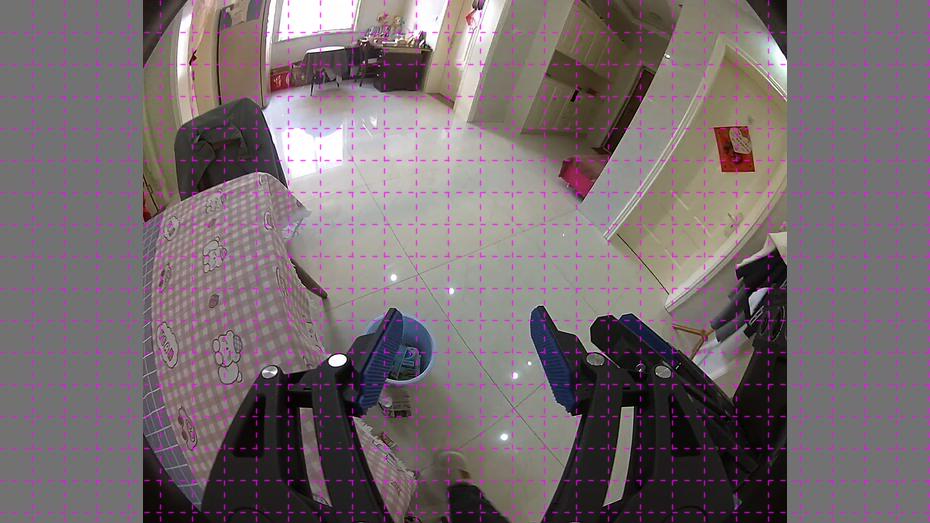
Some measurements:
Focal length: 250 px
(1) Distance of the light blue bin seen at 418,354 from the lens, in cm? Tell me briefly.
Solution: Estimated at 84.7 centimetres.
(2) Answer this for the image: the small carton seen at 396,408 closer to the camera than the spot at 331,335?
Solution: yes
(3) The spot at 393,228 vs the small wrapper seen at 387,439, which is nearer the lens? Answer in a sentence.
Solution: It's the small wrapper seen at 387,439.
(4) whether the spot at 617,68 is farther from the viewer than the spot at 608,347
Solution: yes
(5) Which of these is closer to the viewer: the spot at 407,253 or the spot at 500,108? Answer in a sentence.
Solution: That would be the spot at 407,253.
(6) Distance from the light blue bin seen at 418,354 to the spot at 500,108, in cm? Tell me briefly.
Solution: 309.5 centimetres
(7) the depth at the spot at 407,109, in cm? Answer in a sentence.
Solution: It's 266.6 centimetres away.
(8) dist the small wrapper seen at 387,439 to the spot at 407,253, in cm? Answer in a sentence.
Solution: My estimate is 91.6 centimetres.
